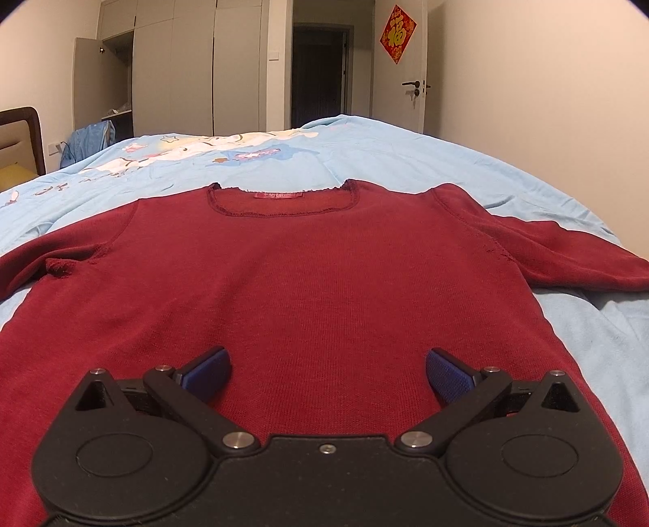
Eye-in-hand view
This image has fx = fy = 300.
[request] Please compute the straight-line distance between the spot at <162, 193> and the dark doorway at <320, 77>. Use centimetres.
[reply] 443 centimetres.
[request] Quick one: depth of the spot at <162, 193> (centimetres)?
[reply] 47 centimetres.
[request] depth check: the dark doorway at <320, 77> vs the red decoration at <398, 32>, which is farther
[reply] The dark doorway.
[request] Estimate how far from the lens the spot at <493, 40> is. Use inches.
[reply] 54 inches.
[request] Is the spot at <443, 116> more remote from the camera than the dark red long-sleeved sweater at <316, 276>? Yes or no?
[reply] Yes.
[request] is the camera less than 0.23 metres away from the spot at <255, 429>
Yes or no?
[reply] Yes.
